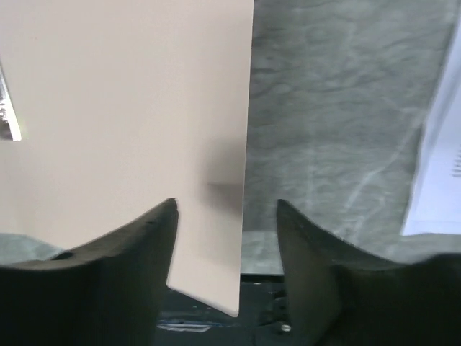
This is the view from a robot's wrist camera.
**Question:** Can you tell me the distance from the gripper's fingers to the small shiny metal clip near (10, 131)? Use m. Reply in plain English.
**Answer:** From the end effector fingertips to the small shiny metal clip near (10, 131) it is 0.219 m.

